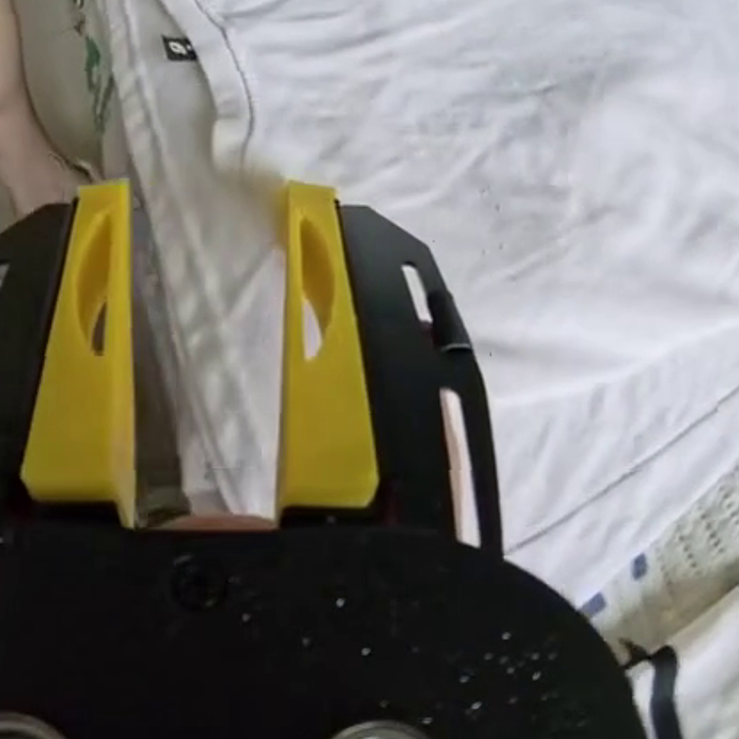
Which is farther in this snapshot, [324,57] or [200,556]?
[324,57]

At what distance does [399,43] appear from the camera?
0.199m

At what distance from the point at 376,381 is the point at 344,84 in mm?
168

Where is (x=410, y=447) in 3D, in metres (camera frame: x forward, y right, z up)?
(0.076, 0.006, -0.011)

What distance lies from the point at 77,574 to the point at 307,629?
0.025 meters

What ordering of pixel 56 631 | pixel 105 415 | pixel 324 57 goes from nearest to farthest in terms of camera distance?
pixel 56 631 < pixel 105 415 < pixel 324 57

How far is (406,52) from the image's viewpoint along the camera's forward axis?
0.200m

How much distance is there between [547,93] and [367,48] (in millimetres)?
85

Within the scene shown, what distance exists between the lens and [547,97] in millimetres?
201

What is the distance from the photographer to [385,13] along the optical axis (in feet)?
0.659

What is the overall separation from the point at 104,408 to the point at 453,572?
0.051 metres

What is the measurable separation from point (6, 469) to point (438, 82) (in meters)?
0.216

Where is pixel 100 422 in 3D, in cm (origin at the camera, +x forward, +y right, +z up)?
(6.5, -3.7, -0.9)

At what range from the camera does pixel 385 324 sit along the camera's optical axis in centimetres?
8.9

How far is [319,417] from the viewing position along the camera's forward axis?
7.5 cm

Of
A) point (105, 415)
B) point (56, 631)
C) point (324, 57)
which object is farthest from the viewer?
point (324, 57)

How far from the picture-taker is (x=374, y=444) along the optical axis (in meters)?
0.075

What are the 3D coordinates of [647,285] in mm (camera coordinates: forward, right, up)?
(192, 111, 24)

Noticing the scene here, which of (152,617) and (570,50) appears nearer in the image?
(152,617)

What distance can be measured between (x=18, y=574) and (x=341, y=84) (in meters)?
0.211

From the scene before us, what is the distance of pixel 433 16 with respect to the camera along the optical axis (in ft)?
0.668

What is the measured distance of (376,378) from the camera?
0.082 meters
